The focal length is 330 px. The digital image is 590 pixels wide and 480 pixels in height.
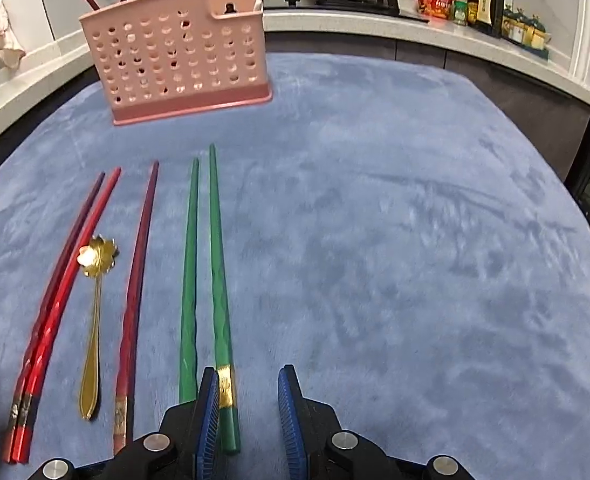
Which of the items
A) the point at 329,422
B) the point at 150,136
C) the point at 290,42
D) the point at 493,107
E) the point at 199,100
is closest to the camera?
the point at 329,422

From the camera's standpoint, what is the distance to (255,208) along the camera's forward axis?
0.224 metres

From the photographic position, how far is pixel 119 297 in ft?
0.570

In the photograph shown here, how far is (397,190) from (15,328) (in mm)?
284

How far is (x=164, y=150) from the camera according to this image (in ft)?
0.943

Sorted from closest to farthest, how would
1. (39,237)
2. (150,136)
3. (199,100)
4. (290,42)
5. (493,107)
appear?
(39,237) < (150,136) < (199,100) < (493,107) < (290,42)

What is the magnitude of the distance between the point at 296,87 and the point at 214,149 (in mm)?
168

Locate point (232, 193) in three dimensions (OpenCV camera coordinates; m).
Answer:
(-0.044, -0.034, 0.236)

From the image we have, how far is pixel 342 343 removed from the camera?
0.155 meters

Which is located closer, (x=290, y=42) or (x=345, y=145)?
(x=345, y=145)

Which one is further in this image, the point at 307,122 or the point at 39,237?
the point at 307,122

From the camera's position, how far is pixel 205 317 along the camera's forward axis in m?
0.166

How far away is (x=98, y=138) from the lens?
326 millimetres

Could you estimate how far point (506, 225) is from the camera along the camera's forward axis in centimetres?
21.8

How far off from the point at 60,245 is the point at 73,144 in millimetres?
189

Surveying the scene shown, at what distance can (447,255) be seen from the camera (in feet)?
0.641

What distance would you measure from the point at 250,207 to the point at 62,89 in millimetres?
601

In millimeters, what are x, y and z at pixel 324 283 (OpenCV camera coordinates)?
(16, 23, 181)

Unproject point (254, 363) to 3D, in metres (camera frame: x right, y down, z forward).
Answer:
(-0.018, 0.057, 0.149)

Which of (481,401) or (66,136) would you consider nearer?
(481,401)

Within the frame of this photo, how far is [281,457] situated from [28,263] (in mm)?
226

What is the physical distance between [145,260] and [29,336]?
3.66 inches

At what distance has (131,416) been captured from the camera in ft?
0.410
